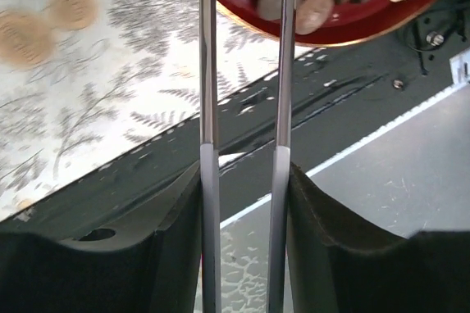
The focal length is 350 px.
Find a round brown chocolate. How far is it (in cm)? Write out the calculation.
Location: (315, 9)
Endpoints: (302, 2), (323, 23)
Size in pixels = √((323 - 302)² + (23 - 2)²) = 30 px
True size ≈ 2.3 cm
Distance from the camera = focal length × true size / size in pixels = 350 × 2.3 / 30 = 26.8 cm
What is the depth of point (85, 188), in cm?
29.8
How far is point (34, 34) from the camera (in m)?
0.237
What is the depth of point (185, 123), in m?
0.303
